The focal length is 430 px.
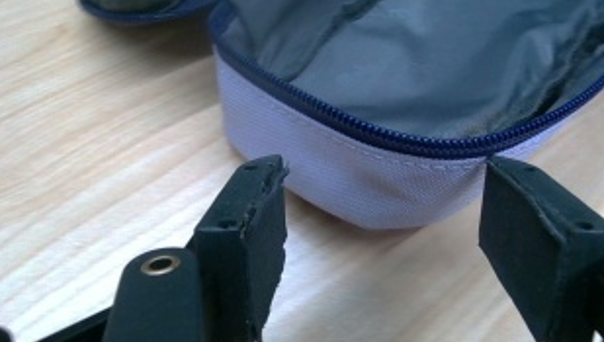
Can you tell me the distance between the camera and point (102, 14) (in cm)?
18.6

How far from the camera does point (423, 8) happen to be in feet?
0.627

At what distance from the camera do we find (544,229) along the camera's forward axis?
6.9cm

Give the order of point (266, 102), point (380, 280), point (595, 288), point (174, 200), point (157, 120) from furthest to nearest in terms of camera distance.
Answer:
point (157, 120) → point (174, 200) → point (380, 280) → point (266, 102) → point (595, 288)

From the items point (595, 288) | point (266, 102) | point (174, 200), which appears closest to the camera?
point (595, 288)

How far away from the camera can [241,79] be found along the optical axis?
4.46 inches

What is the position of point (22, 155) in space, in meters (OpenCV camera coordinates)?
(-0.103, -0.006, 0.167)

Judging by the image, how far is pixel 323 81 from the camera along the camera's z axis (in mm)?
174

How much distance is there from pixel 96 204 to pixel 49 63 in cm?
8.1

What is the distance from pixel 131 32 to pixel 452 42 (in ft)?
0.478

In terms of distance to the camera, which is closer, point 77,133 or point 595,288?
point 595,288

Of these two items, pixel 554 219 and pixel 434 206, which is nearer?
pixel 554 219

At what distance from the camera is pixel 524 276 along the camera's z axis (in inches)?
3.00

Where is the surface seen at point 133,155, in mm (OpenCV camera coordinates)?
(-62, -6, 164)

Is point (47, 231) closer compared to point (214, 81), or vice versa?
point (47, 231)

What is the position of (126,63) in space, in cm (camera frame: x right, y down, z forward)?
(-7.6, -4.7, 19.2)

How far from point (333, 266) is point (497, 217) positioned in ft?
0.204

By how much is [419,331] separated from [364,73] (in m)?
0.102

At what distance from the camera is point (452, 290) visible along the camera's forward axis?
0.128 m

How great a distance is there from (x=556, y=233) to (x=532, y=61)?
0.397 ft

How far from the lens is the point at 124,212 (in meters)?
0.151

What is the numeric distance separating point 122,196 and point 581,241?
14.0 cm

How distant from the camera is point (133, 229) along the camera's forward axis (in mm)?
147
